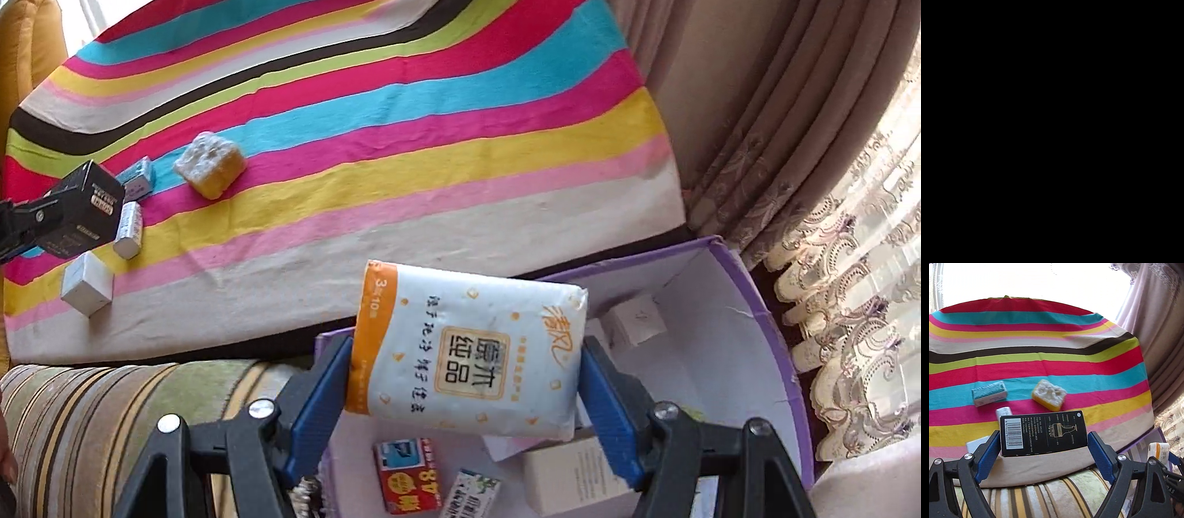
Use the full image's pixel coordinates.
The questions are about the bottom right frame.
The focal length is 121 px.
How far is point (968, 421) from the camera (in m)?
0.20
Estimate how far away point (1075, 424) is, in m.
0.11
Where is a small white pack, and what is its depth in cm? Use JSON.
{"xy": [1004, 411], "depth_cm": 20.2}
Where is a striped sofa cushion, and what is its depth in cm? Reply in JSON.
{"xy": [1027, 498], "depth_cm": 13.4}
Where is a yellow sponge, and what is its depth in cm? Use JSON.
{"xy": [1049, 395], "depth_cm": 23.9}
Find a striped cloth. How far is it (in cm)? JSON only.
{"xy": [1017, 328], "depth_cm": 44.0}
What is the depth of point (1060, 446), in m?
0.10
